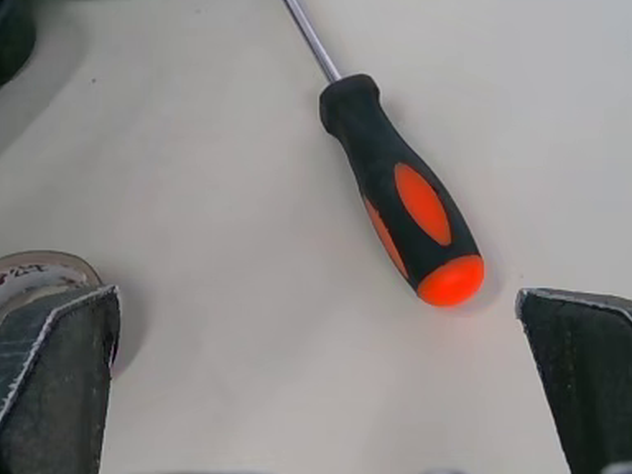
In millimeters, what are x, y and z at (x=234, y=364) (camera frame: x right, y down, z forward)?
(-26, 42, 212)

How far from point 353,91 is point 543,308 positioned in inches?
6.14

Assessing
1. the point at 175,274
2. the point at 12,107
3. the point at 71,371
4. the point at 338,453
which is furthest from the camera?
the point at 12,107

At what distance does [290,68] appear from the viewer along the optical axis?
27.6cm

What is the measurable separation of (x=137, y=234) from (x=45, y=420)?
0.178 m

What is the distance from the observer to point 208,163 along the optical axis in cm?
25.3

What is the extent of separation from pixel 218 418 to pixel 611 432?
0.471 feet

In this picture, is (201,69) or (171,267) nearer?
(171,267)

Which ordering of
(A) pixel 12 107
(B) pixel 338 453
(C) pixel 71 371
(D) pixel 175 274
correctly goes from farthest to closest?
(A) pixel 12 107 > (D) pixel 175 274 > (B) pixel 338 453 > (C) pixel 71 371

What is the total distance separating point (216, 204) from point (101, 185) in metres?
0.047

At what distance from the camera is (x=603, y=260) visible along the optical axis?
0.749 ft

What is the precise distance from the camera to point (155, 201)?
245 millimetres

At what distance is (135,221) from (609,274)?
0.168m

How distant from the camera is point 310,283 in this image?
0.744 feet

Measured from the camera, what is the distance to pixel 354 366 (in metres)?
0.211

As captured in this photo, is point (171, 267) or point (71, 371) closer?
point (71, 371)

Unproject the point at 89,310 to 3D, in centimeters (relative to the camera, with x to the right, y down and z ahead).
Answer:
(-3.1, 1.0, 8.9)

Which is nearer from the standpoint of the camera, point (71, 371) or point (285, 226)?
point (71, 371)

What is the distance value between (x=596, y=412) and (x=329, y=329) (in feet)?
0.456

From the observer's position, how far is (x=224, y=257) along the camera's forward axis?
23.3 centimetres

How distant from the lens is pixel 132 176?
25.1cm

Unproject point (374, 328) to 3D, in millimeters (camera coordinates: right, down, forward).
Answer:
(20, 30, 219)

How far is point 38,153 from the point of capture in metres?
0.258
